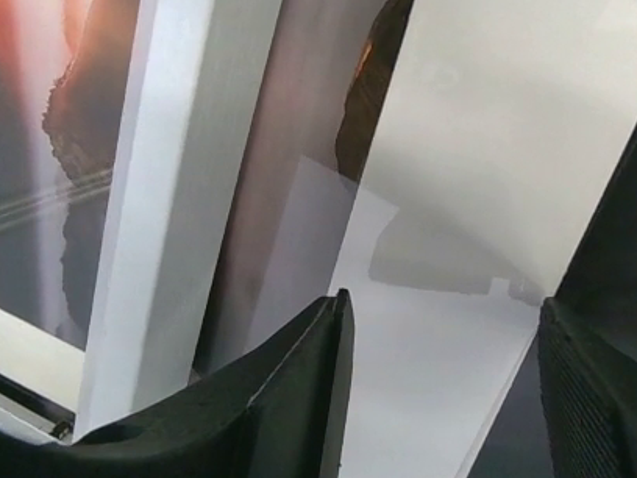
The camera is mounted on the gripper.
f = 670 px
### Tell me the distance from the camera to pixel (x=466, y=11). Answer in cm. Number only.
12.7

### Tell me the distance from the camera to pixel (x=464, y=322). Answer in cm. Number only.
15.2

### Tell me the distance from the camera to pixel (x=550, y=397). Answer in cm. Number only.
11.2

### Tell me the distance from the camera to pixel (x=211, y=222). Answer in cm. Number only.
16.5

